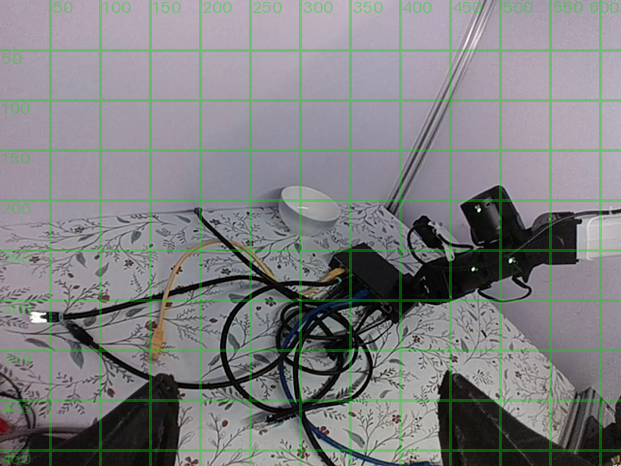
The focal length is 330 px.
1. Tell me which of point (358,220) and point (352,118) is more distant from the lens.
point (358,220)
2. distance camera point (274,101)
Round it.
Point (274,101) sits about 53 cm away.
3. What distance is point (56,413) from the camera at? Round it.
Somewhere near 22 cm.
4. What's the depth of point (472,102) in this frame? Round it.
I'd estimate 72 cm.
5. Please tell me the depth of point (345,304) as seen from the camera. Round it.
49 cm, roughly.
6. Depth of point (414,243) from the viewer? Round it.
78 cm, roughly.
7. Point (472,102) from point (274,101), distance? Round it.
approx 52 cm
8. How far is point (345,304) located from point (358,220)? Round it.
About 32 cm, straight-line.
